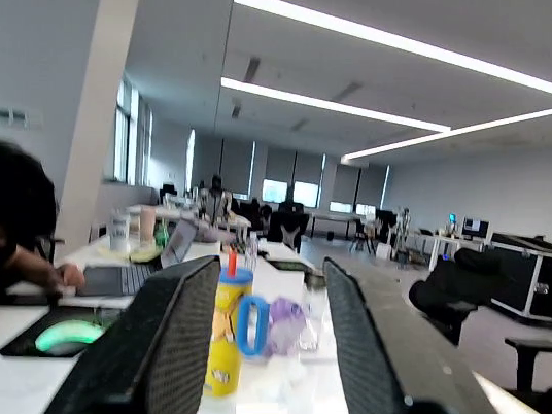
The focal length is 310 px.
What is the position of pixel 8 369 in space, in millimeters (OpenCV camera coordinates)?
(-451, 272, 485)

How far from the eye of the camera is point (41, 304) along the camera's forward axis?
0.748 metres

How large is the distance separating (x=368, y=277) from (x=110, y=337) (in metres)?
0.057

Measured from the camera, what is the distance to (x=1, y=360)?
50.5 centimetres

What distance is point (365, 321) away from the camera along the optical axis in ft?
0.205

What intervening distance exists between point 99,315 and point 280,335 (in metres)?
0.442

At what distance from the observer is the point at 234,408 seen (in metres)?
0.471

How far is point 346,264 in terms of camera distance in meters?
0.081

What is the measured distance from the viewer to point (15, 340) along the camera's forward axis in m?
0.573

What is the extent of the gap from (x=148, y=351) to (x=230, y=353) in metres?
0.502

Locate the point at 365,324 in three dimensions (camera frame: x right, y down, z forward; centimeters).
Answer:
(1.8, 2.4, 6.2)

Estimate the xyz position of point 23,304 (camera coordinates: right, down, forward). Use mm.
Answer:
(-628, 241, 737)

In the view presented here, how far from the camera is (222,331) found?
0.494 metres

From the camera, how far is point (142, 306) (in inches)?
2.49

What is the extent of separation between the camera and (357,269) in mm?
78

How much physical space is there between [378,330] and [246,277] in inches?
18.43
